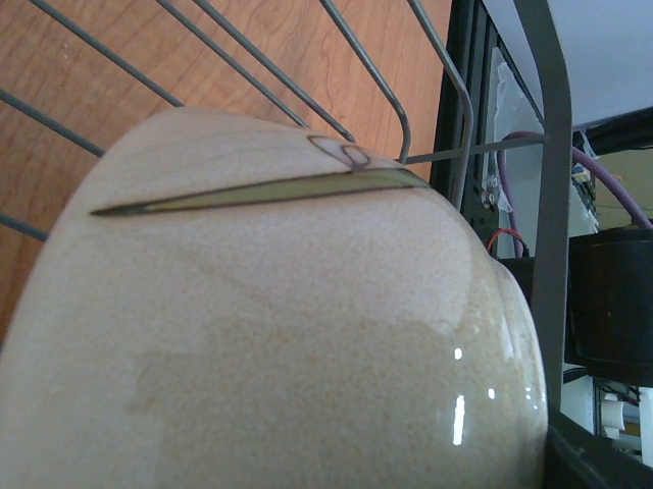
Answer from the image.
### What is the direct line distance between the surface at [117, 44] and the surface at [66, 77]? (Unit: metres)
About 0.024 m apart.

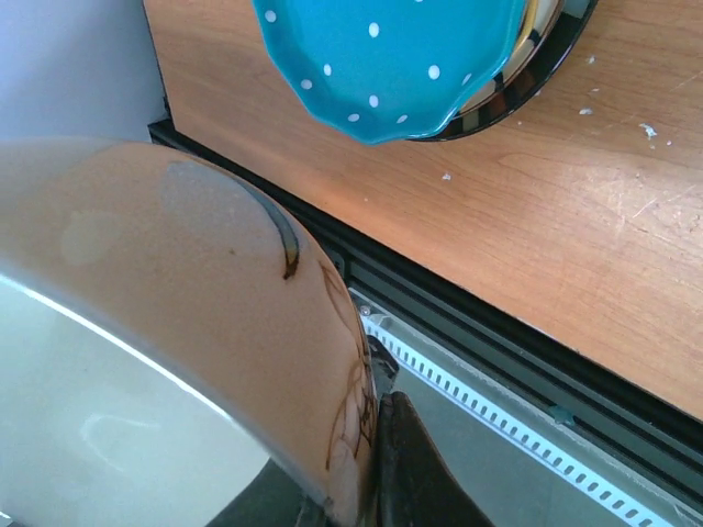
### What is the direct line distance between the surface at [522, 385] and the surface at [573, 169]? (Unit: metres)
About 0.213 m apart.

